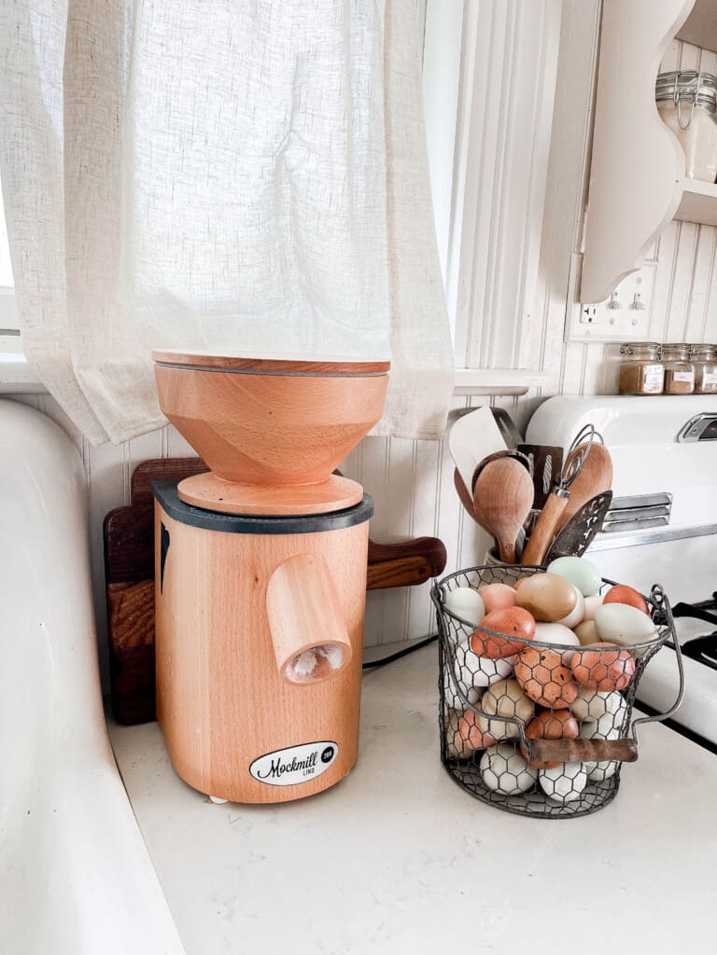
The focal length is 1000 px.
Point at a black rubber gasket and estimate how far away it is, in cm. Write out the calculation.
Position in the image: (257, 522)
Edge pixels: (163, 509), (368, 519)
Span in pixels = √((368 − 163)² + (519 − 509)²) = 205 px
True span ≈ 16.3 cm
Depth = focal length × true span ÷ span in pixels = 1000 × 16.3 ÷ 205 = 79.5 cm
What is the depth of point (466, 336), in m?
1.197
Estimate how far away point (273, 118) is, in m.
0.962
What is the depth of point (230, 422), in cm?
77.9
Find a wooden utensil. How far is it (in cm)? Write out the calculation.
Position in the image: (558, 499)
Edge pixels: (528, 563), (592, 425)
Span in pixels = √((592 − 528)² + (563 − 425)²) = 152 px
True span ≈ 15.7 cm
Depth = focal length × true span ÷ span in pixels = 1000 × 15.7 ÷ 152 = 103.3 cm
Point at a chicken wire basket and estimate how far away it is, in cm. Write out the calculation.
Position in the image: (539, 708)
Edge pixels: (439, 644), (628, 761)
Span in pixels = √((628 − 439)² + (761 − 644)²) = 222 px
True span ≈ 18.7 cm
Depth = focal length × true span ÷ span in pixels = 1000 × 18.7 ÷ 222 = 84.2 cm
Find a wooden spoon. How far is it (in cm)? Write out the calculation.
Position in the image: (503, 503)
Edge pixels: (503, 458), (503, 560)
Span in pixels = 560 − 458 = 102 px
True span ≈ 10.6 cm
Depth = focal length × true span ÷ span in pixels = 1000 × 10.6 ÷ 102 = 103.9 cm
